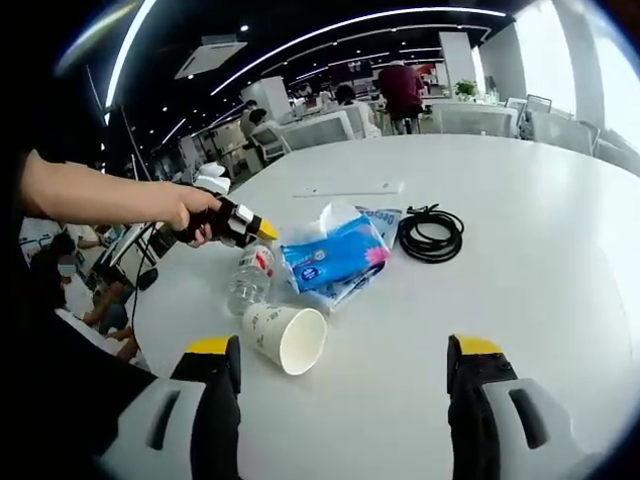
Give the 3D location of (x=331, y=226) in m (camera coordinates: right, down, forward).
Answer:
(0.016, -0.018, 0.295)

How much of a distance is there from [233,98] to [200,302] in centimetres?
583.3

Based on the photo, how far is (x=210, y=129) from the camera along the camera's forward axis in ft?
14.315

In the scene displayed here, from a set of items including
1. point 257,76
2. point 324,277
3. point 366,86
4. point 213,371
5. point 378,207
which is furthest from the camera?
point 257,76

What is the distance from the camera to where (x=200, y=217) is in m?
0.310

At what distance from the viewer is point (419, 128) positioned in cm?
240.4

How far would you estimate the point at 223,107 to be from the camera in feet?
14.436

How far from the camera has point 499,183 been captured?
0.380 metres

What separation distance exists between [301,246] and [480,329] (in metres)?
0.257

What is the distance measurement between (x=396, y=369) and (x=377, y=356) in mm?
28

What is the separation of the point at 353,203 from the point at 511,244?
0.347m

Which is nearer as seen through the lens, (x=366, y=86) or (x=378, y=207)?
(x=378, y=207)

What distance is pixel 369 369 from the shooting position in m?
0.199

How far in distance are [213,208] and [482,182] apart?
57.9 cm

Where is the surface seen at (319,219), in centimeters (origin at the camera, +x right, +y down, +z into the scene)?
(-0.1, -2.6, 27.9)

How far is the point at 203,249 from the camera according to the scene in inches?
22.54

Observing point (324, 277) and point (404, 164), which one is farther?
point (404, 164)

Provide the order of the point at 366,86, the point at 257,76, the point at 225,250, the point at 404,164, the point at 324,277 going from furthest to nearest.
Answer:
the point at 257,76 > the point at 366,86 > the point at 404,164 > the point at 225,250 > the point at 324,277

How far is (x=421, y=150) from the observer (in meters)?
0.676

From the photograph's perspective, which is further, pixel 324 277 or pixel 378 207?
pixel 378 207

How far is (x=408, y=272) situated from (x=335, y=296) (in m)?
0.112

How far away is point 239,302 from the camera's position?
30.7 cm

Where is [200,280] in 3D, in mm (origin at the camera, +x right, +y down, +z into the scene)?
(-285, 93, 445)
